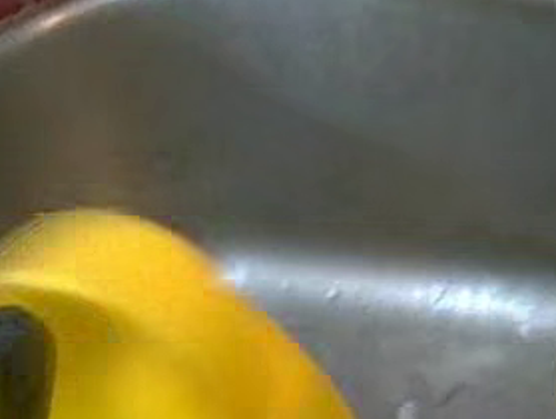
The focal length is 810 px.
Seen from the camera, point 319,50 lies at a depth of 0.28 m.
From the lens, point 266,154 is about 0.31 m away.
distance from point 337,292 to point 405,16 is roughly 0.12 m
